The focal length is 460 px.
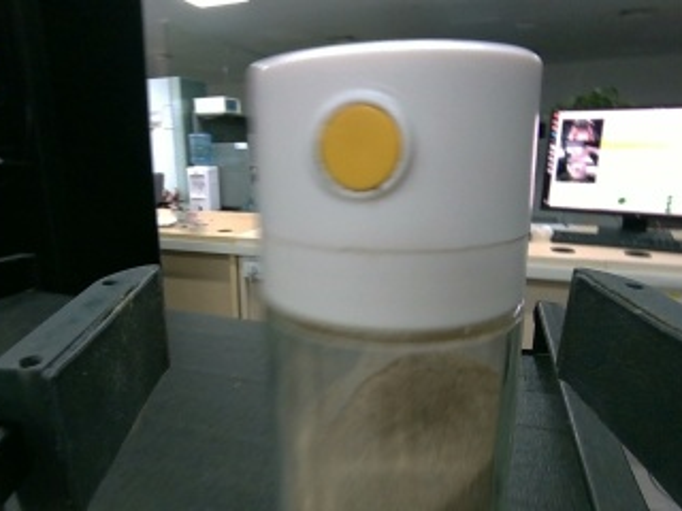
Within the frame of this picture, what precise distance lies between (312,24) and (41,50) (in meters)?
4.265

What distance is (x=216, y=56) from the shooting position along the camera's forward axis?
5273 mm

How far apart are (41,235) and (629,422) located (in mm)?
1437

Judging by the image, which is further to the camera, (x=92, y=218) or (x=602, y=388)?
(x=92, y=218)

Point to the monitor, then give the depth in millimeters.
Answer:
(659, 177), 1373 millimeters

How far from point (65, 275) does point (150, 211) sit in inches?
11.81

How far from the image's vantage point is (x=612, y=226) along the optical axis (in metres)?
1.599

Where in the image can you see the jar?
(395, 277)

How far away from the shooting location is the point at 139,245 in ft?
4.370

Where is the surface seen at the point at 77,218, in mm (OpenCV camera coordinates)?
(-762, -108, 1297)

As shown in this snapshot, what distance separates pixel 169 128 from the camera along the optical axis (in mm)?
4673

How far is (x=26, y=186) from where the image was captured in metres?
1.189

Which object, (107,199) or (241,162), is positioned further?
(241,162)

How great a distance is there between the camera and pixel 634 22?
458.7 cm

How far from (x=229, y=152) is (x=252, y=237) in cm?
346.5

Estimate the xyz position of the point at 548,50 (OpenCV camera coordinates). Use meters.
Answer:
(2.336, -2.322, 5.325)

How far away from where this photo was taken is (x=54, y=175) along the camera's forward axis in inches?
48.33

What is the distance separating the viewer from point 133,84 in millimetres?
1204

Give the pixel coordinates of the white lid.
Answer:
(395,169)

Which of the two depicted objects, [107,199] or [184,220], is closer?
[107,199]
